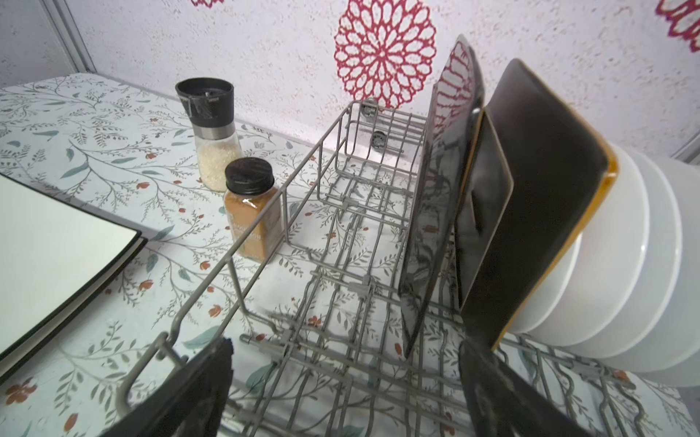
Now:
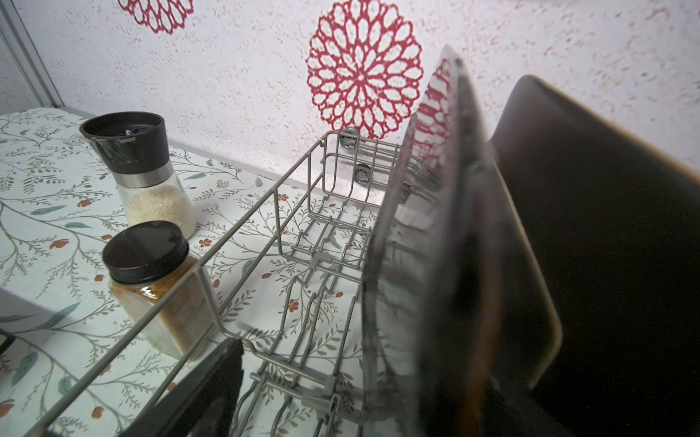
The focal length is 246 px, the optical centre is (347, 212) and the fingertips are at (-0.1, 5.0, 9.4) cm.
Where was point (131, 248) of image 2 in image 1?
[241, 172]
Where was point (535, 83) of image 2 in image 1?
[520, 66]
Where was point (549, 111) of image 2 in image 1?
[528, 88]
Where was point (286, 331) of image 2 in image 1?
[329, 250]
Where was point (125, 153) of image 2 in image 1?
[209, 110]
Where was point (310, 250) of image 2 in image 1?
[340, 197]
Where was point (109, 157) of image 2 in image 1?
[197, 113]
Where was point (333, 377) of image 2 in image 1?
[368, 276]
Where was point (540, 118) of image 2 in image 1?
[522, 93]
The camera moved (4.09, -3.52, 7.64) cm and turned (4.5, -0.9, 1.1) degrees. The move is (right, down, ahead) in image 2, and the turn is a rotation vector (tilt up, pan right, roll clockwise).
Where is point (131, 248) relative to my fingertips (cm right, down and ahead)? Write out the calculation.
In image 1: (241, 172)
Lens distortion: small
With the camera's turn undone = (241, 172) rotated by (-4.5, 0.9, -1.1) degrees = (246, 194)
Parallax in x = 246 − 131 = 115 px
Pixels from centre = 246 − 347 = -101 px
Depth = (focal length × move right − pixels from centre × move ahead) ÷ parallax = (246 × 4.09 − (-101) × 7.64) ÷ 115 = (1006.14 − (-771.64)) ÷ 115 = 1777.78 ÷ 115 = 15.5 cm
Right of the camera ≈ -13.7 cm
Down from the camera ≈ 2.1 cm
Offset = (right, down, depth) − fingertips = (-13.7, 2.1, 15.5) − (-0.1, 5.0, 9.4) = (-13.6, -2.9, 6.1) cm
Would closing now pinch that exact spot? no
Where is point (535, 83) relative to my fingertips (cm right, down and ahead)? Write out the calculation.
In image 1: (520, 66)
Lens distortion: small
With the camera's turn undone = (520, 66) rotated by (-4.5, 0.9, -1.1) degrees = (516, 86)
Parallax in x = 516 − 535 = -19 px
Pixels from centre = 516 − 347 = 169 px
Depth = (focal length × move right − pixels from centre × move ahead) ÷ parallax = (246 × 4.09 − 169 × 7.64) ÷ (-19) = (1006.14 − 1291.16) ÷ (-19) = -285.02 ÷ (-19) = 15.0 cm
Right of the camera ≈ 11.5 cm
Down from the camera ≈ -7.4 cm
Offset = (right, down, depth) − fingertips = (11.5, -7.4, 15.0) − (-0.1, 5.0, 9.4) = (11.6, -12.4, 5.6) cm
Would closing now pinch that exact spot? no
